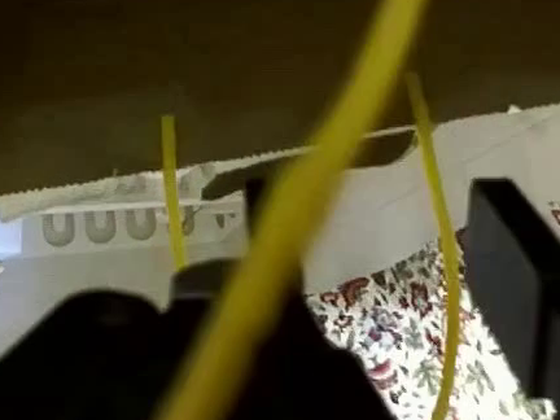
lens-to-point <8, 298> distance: 1645 millimeters.
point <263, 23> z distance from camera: 296 millimeters.
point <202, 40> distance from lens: 296 millimeters.
